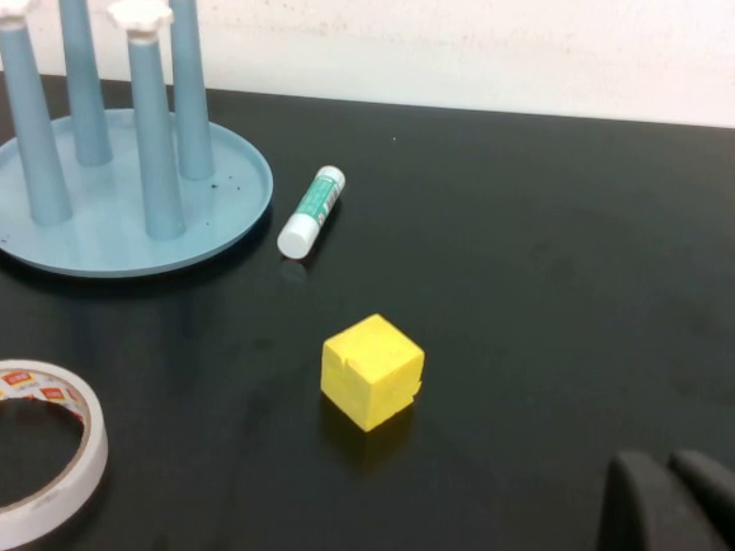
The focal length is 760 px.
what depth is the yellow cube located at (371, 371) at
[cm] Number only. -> 38.9
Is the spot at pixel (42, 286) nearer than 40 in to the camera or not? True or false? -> true
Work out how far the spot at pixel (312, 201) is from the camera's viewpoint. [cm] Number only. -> 52.0
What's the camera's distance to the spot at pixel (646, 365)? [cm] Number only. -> 46.8
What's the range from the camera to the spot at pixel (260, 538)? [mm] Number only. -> 352
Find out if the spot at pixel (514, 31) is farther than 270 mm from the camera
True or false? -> true
